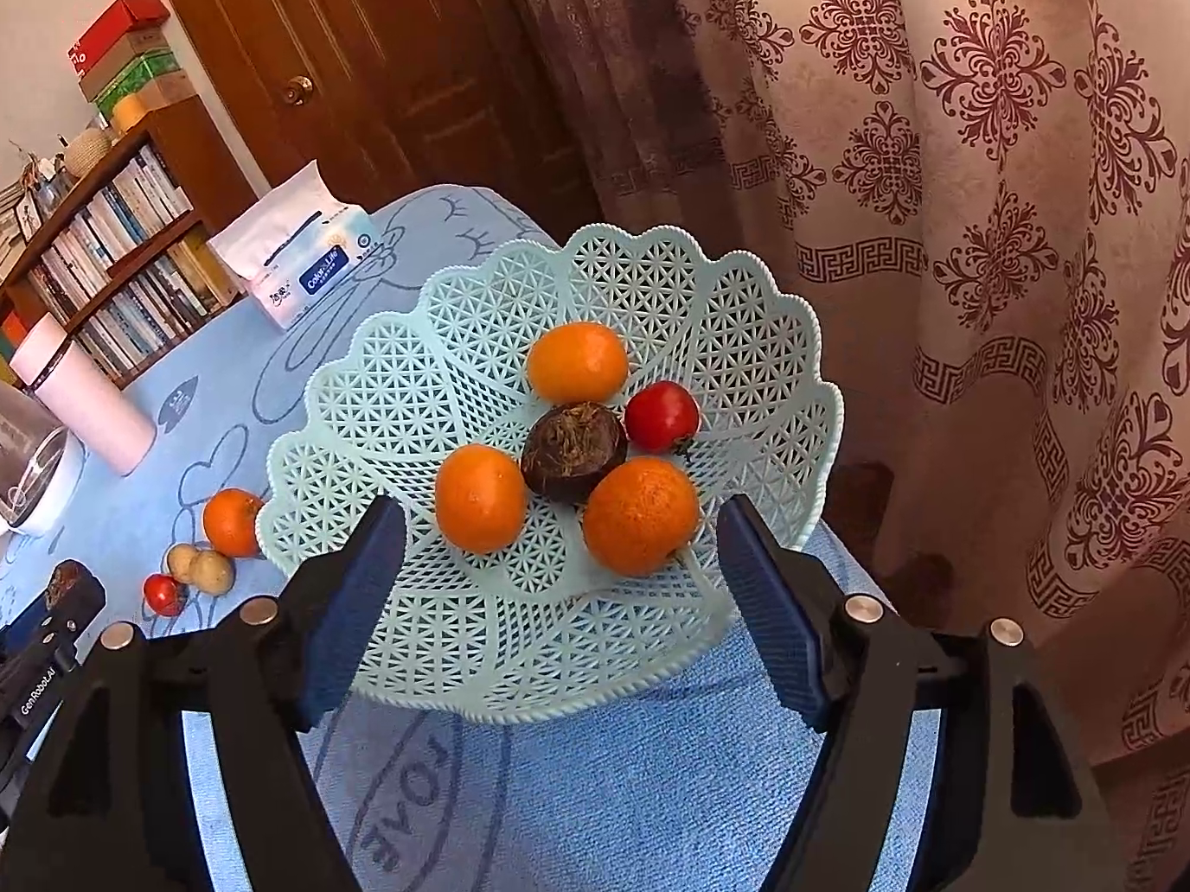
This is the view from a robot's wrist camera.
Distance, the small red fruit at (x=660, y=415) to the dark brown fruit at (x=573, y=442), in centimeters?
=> 3.4
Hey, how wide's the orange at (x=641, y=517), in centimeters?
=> 3.9
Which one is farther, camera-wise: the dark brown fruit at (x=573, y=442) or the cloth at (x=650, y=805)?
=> dark brown fruit
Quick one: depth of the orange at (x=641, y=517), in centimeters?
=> 15.4
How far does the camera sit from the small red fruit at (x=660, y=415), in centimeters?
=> 19.6
